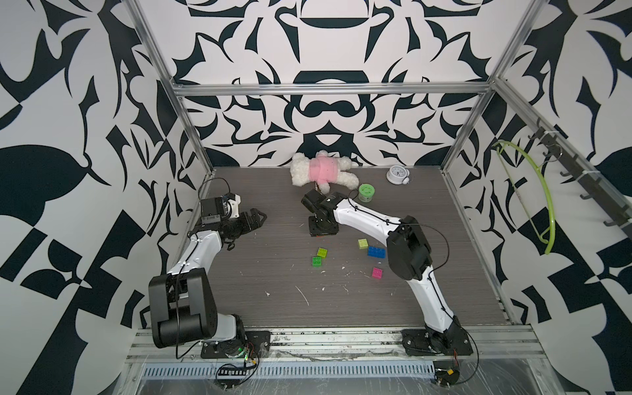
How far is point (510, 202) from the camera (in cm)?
87.1
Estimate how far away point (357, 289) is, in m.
0.863
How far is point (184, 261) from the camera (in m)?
0.484
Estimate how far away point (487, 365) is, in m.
0.719
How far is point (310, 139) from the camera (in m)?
1.155
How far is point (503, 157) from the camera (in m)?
0.898
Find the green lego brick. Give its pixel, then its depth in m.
(317, 260), 0.909 m
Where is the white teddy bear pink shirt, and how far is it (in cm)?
(323, 169), 109.9 cm
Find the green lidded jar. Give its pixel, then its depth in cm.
(367, 191), 107.7 cm
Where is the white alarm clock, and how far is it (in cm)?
(397, 174), 116.3 cm
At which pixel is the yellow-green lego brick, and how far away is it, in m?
(363, 243), 0.956 m
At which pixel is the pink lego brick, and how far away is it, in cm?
(378, 273), 88.0 cm
